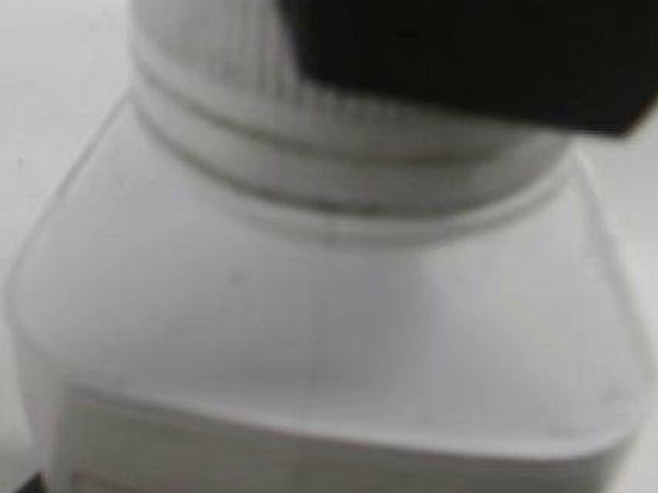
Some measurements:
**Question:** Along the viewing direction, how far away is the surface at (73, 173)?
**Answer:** Its depth is about 0.23 m.

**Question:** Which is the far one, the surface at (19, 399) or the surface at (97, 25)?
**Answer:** The surface at (97, 25).

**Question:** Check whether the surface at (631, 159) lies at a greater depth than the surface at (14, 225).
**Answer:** Yes

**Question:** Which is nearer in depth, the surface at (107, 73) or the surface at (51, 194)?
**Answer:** The surface at (51, 194), by the look of it.

